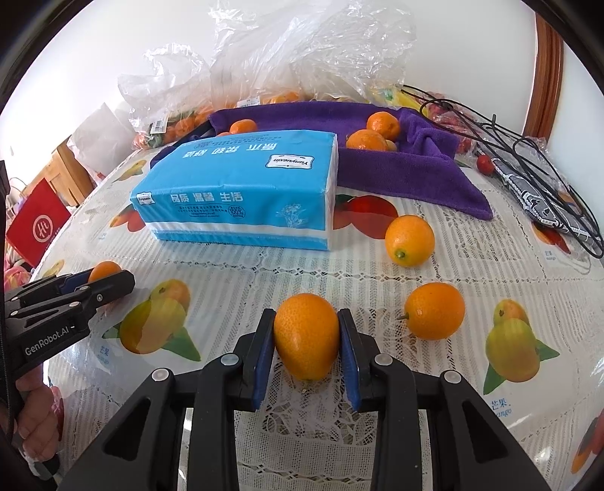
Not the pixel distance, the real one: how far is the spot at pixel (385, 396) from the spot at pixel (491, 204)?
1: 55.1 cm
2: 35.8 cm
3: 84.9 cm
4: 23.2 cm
4
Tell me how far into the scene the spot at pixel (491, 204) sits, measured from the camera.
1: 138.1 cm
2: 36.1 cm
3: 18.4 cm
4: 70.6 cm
3
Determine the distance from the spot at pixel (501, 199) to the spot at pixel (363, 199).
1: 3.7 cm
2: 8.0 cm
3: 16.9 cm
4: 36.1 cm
3
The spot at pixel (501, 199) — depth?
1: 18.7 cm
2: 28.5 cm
1
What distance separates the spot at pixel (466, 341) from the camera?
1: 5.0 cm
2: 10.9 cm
2
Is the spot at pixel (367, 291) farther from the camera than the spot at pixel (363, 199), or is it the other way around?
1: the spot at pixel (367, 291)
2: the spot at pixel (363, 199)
2
